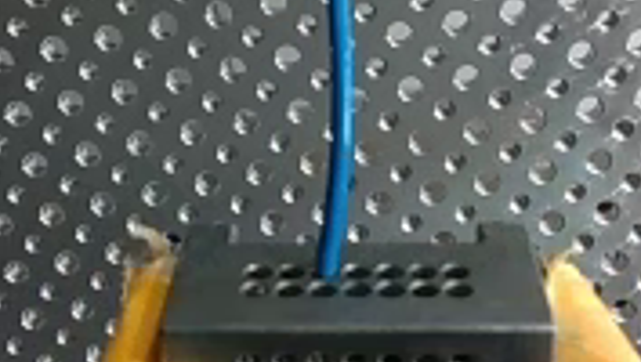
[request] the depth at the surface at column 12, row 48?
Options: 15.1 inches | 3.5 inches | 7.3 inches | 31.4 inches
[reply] 15.1 inches
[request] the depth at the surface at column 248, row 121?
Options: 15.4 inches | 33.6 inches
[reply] 15.4 inches
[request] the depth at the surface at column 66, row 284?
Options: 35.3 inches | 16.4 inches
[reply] 16.4 inches
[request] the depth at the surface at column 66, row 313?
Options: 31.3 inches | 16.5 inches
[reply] 16.5 inches
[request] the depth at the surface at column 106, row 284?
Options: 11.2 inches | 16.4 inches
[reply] 16.4 inches
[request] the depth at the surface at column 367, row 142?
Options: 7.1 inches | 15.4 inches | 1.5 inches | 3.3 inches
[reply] 15.4 inches
